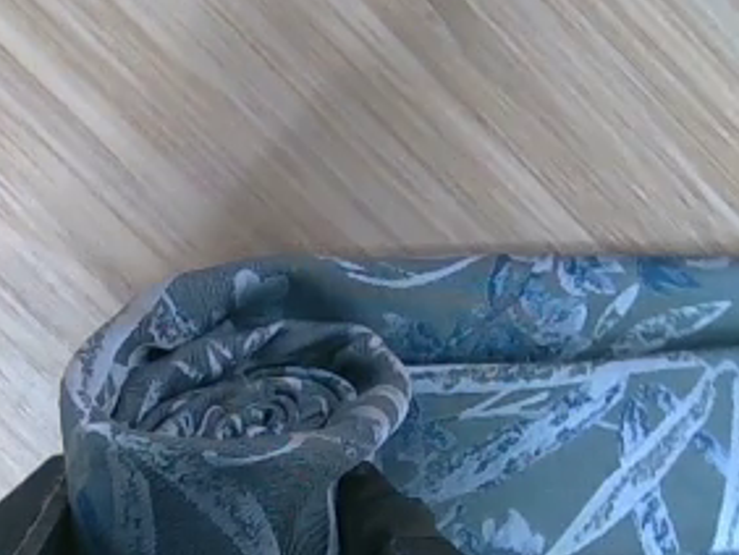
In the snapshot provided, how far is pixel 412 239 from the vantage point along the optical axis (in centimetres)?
17.1

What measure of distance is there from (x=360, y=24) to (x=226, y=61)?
0.86 inches

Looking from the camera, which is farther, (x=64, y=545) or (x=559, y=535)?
(x=559, y=535)

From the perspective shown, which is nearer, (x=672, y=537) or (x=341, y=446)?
(x=341, y=446)

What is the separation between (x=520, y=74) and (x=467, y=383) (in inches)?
1.97

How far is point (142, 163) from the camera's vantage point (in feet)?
0.545

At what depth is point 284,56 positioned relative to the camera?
0.167 m

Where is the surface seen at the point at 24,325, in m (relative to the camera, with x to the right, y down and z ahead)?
(-0.058, 0.008, 0.166)

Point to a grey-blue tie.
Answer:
(231, 407)

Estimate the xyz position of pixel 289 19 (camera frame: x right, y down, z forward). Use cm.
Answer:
(-1.3, -4.1, 16.7)

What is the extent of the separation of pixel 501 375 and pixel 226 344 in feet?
0.160

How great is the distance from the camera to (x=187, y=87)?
0.544 ft

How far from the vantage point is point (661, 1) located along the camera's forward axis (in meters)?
0.172

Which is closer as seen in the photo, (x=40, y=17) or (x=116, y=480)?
(x=116, y=480)

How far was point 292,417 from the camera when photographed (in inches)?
5.24

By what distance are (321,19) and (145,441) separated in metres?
0.085

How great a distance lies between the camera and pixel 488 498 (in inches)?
6.79

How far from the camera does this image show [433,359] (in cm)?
17.0
